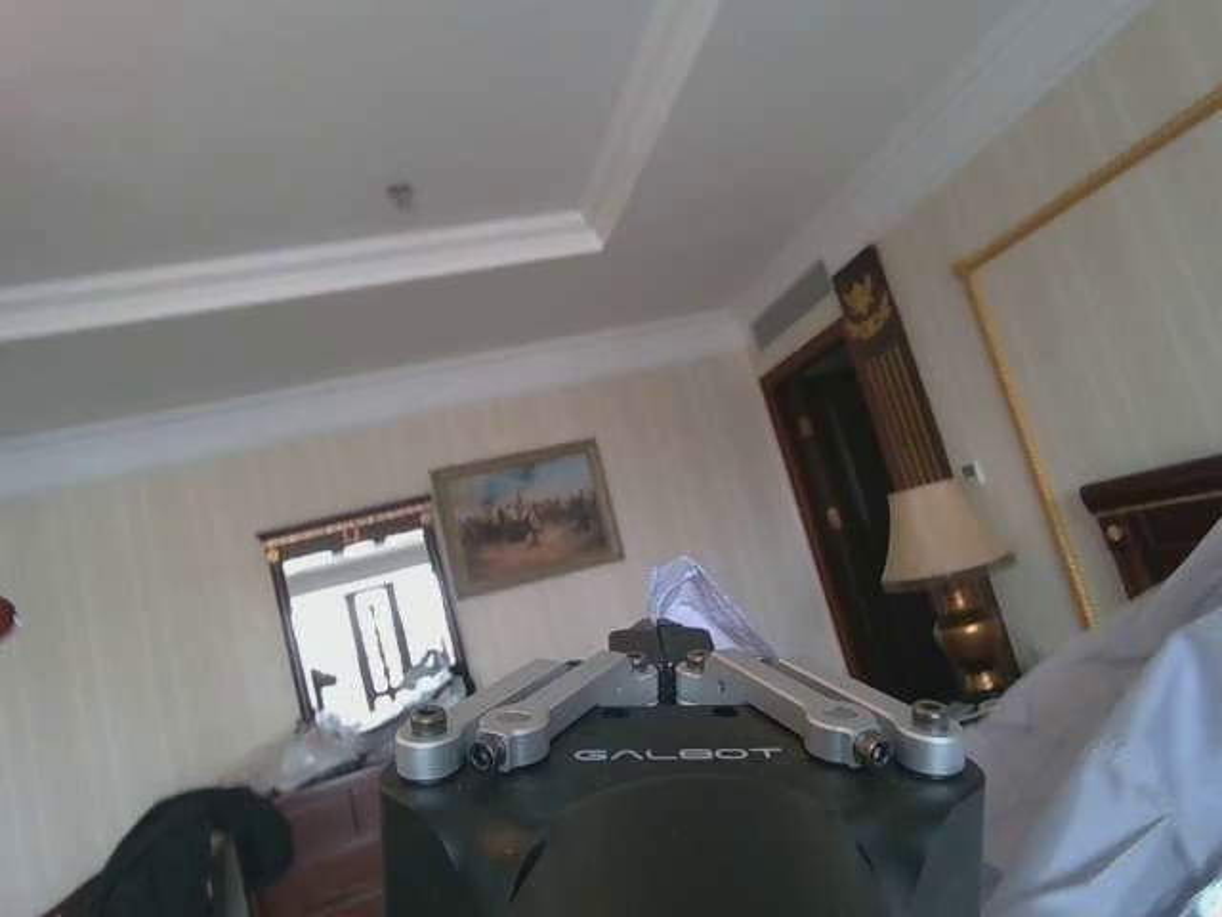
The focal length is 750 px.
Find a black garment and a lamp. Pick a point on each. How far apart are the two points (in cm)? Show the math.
Black garment: pixel (174, 841), depth: about 232.8 cm
Lamp: pixel (944, 547), depth: about 243.9 cm
Difference across the image: about 261.0 cm
Depth difference = 243.9 - 232.8 = 11.1 cm
Total distance = sqrt(difference across the image^2 + depth difference^2) = sqrt(261.0^2 + 11.1^2) = 261.2 cm
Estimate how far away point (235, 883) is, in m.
2.528
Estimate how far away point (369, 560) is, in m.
3.322
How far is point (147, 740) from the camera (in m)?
3.021
